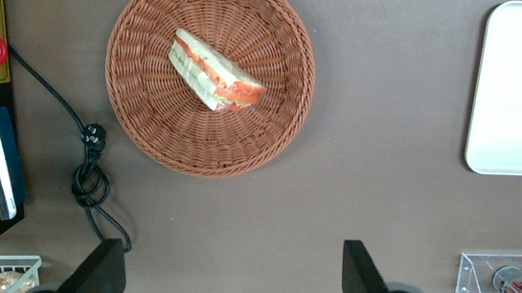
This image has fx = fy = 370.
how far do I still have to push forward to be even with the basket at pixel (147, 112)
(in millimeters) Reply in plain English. The basket at pixel (147, 112) is 405 mm ahead.
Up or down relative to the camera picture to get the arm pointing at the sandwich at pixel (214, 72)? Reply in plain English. Nudge it up.
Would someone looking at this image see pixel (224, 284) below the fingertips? Yes.
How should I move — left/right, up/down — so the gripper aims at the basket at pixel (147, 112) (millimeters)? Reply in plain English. Shift 163 mm to the left and 7 mm up.
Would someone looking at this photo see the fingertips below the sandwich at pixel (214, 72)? Yes.
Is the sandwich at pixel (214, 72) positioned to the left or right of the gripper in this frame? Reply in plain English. It's left for the sandwich at pixel (214, 72).
